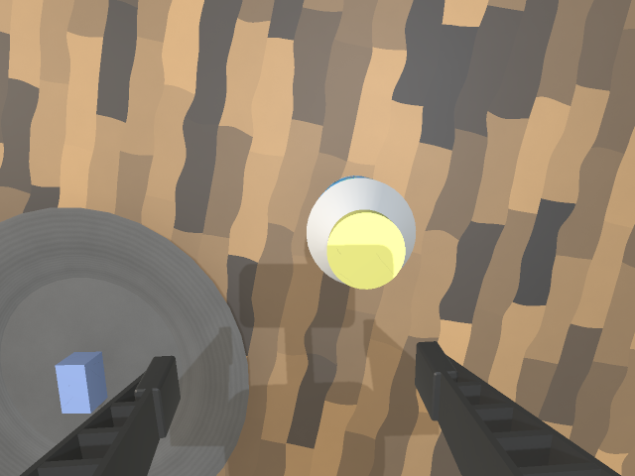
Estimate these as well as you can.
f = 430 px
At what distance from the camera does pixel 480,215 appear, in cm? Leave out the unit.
31.3

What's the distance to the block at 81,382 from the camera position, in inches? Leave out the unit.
12.7

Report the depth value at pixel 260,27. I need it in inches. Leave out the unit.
11.8

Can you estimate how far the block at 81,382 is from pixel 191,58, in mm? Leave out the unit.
255

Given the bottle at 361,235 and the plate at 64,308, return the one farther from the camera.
plate

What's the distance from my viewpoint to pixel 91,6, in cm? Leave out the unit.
30.5

